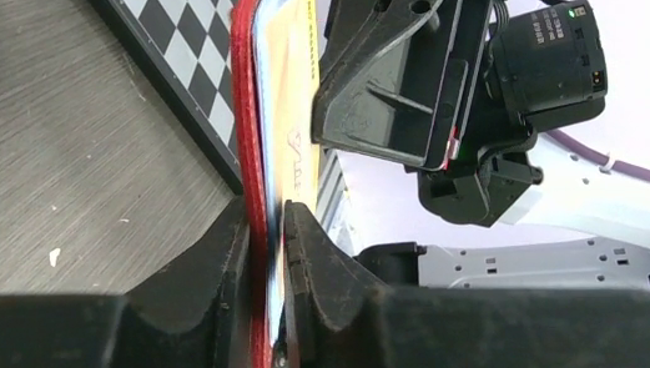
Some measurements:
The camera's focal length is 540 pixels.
camera range to point (338, 216): 81.4 cm
point (523, 136) distance from lens: 33.5 cm
straight-line distance point (116, 252) to point (523, 136): 26.5 cm
point (116, 252) camera distance: 34.3 cm
depth at point (429, 45): 23.1 cm
range to point (608, 145): 76.9 cm
depth diff point (349, 14) - point (329, 272): 12.8 cm
